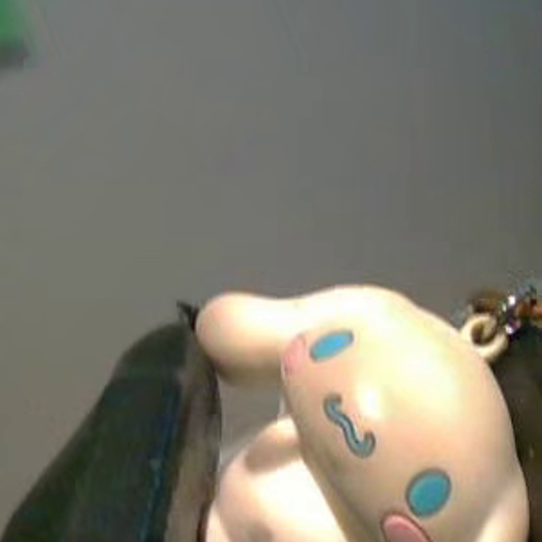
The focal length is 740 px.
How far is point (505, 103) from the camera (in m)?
0.880
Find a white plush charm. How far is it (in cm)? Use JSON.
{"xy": [382, 487], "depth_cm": 7.1}
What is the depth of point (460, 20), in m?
0.804
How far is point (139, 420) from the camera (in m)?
0.071
